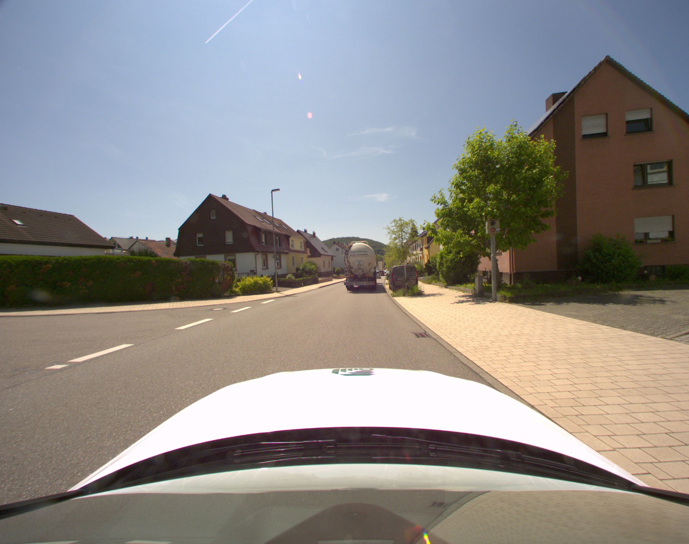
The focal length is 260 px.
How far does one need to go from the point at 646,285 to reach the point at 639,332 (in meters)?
9.46

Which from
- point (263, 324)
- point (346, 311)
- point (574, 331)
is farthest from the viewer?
point (346, 311)

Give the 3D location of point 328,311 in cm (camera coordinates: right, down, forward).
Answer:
(-81, 161, 1022)

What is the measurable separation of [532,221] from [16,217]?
4059 centimetres

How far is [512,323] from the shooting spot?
650 centimetres

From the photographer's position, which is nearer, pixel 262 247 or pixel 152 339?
pixel 152 339

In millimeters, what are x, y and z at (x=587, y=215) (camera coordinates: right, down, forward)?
(12347, -2839, 13338)

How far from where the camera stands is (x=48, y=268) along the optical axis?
11.7 meters

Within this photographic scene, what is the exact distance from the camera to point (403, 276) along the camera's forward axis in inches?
680

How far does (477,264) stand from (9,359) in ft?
62.6

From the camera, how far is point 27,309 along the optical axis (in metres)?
11.2

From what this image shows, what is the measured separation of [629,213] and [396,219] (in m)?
11.8

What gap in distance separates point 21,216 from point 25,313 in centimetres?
2321

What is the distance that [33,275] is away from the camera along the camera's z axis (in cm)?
1147

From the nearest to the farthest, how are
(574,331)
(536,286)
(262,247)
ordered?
(574,331) → (536,286) → (262,247)

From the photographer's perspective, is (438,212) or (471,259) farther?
(471,259)

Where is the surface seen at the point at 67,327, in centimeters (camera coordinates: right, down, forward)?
(-854, 172, 782)

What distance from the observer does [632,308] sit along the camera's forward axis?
23.8 feet

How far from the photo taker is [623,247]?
11.9 meters

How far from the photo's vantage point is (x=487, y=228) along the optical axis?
33.8 feet

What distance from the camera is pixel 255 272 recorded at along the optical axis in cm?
2691

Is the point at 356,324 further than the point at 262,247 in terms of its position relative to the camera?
No

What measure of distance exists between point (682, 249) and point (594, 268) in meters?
5.05
